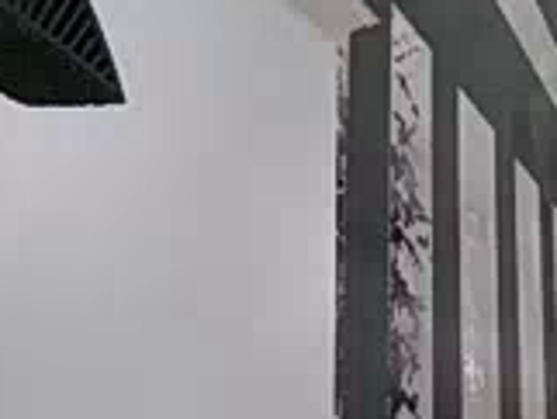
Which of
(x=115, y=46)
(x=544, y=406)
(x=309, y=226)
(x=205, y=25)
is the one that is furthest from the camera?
(x=544, y=406)

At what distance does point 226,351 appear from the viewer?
0.519 metres

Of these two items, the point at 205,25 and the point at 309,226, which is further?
the point at 309,226

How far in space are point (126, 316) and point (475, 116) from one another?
3.406m

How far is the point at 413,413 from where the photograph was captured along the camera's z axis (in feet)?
8.532

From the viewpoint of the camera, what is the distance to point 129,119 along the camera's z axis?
475 mm

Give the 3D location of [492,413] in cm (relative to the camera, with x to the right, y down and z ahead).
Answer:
(100.2, 95.4, 334.6)

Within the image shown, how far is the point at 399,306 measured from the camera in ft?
8.510

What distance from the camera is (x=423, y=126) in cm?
302.8

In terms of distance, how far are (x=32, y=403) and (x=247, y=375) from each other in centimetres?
18.0

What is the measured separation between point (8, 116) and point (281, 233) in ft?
0.808

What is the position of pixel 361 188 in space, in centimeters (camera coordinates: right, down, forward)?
(27.7, -6.4, 245.5)

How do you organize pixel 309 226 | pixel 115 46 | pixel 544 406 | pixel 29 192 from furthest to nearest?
pixel 544 406 → pixel 309 226 → pixel 115 46 → pixel 29 192

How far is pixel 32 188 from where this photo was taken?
0.409 m

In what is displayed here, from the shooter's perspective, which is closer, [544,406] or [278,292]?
[278,292]

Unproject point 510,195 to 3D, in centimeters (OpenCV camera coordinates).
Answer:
(128.2, -7.8, 404.4)

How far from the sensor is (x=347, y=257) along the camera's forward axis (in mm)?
2316

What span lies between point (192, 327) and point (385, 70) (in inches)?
93.08

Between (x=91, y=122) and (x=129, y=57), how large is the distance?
57 millimetres

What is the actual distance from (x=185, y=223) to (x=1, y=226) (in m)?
0.135

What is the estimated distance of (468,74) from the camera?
141.78 inches

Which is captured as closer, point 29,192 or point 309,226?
point 29,192

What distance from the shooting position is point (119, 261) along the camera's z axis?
1.478 ft
